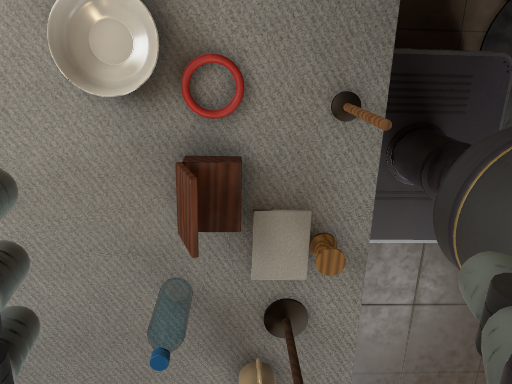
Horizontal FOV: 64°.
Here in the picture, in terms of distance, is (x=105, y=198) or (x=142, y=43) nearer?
(x=142, y=43)

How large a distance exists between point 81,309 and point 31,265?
0.140 meters

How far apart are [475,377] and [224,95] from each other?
197.9cm

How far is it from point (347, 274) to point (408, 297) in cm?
108.0

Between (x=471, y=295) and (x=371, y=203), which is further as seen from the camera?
(x=371, y=203)

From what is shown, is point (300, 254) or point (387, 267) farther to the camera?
point (387, 267)

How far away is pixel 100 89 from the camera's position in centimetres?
70.9

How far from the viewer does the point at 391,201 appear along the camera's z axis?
1363mm

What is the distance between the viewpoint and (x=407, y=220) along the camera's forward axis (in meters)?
1.388

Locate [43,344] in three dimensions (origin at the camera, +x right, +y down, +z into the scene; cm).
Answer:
(-47.3, 33.9, 91.0)

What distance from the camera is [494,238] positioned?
65.1 cm

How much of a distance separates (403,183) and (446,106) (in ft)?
0.889

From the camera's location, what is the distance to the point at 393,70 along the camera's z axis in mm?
1229

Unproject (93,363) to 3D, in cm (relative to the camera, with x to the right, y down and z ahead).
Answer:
(-37.1, 39.1, 93.3)

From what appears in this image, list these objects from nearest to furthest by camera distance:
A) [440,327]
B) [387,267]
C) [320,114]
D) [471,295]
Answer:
[471,295] → [320,114] → [387,267] → [440,327]

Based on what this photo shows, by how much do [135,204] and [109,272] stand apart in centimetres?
16.6

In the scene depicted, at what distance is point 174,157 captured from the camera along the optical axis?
790 mm

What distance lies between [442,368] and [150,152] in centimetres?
184.5

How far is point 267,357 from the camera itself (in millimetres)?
952

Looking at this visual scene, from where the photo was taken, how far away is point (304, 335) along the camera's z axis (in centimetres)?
93.7

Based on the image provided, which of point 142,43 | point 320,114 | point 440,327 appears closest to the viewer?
point 142,43

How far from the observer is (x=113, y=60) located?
0.722 metres

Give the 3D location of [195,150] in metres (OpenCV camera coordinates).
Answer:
(-0.117, -0.080, 0.788)
